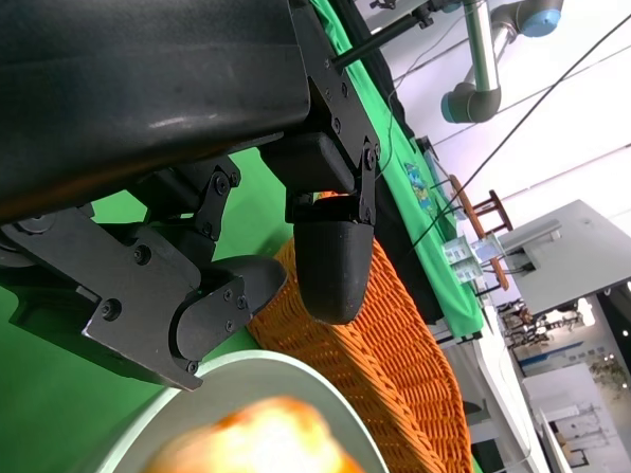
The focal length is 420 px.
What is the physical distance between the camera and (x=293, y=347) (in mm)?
314

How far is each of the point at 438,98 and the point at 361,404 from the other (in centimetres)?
168.9

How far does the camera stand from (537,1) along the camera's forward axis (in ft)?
4.30

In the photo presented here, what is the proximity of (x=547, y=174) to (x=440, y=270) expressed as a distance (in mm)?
1194

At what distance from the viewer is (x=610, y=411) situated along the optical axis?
493.3cm

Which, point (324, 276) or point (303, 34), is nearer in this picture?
point (303, 34)

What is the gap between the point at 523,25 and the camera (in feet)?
4.47

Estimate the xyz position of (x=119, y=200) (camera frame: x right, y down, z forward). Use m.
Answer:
(-0.129, -0.024, 0.272)

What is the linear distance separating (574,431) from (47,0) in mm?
6516

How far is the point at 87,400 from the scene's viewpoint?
0.20 m

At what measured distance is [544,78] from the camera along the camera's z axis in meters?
1.68

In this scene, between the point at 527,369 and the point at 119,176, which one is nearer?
the point at 119,176

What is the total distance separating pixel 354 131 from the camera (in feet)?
0.40

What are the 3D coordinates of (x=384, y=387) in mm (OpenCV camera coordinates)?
(47, 103, 282)

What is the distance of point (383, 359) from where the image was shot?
1.516 ft

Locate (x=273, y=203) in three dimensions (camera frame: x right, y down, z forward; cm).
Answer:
(-4.7, -3.7, 46.4)

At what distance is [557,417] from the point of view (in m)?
5.11

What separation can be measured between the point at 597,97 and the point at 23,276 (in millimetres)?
2069

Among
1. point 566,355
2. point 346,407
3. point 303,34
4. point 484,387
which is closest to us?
point 303,34

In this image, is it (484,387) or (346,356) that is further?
(484,387)

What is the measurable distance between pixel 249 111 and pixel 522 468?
4.337ft

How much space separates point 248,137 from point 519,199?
2.00 metres

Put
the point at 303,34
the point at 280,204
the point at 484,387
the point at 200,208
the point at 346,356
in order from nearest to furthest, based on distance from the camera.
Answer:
the point at 303,34 < the point at 200,208 < the point at 346,356 < the point at 280,204 < the point at 484,387
